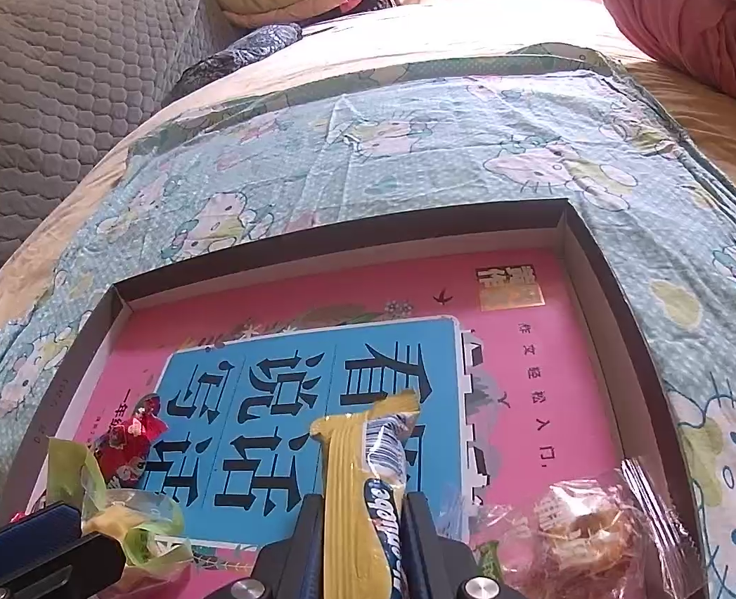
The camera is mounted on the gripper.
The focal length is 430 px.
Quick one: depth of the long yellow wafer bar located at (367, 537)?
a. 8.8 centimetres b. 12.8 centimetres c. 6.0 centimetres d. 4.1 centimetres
a. 8.8 centimetres

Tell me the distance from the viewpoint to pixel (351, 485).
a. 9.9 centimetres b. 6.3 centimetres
a. 9.9 centimetres

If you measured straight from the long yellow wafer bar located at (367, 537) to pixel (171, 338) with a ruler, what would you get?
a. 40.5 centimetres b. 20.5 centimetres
b. 20.5 centimetres

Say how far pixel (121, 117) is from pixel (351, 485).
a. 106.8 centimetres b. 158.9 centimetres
a. 106.8 centimetres

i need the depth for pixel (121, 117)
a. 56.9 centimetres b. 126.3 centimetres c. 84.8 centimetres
c. 84.8 centimetres

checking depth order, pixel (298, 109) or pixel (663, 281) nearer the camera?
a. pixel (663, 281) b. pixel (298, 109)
a. pixel (663, 281)

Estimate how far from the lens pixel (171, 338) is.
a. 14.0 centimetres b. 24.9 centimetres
b. 24.9 centimetres

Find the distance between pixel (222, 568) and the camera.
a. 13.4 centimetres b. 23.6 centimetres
a. 13.4 centimetres

